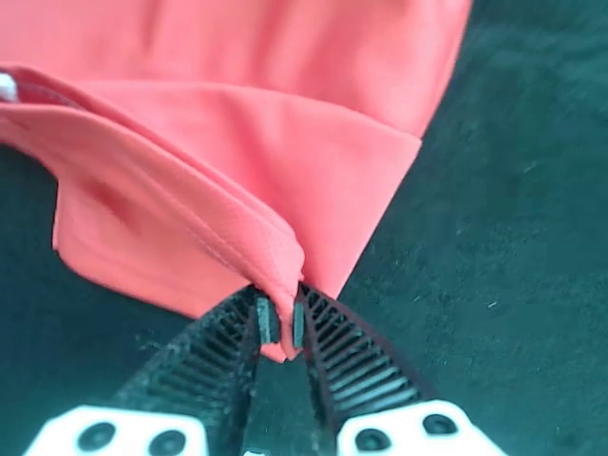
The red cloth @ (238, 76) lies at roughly 16.9 centimeters from the camera.
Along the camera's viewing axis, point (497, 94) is 17.9 centimeters out.
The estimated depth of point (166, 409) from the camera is 8.2 centimeters.
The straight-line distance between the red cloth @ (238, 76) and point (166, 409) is 12.7 centimeters.
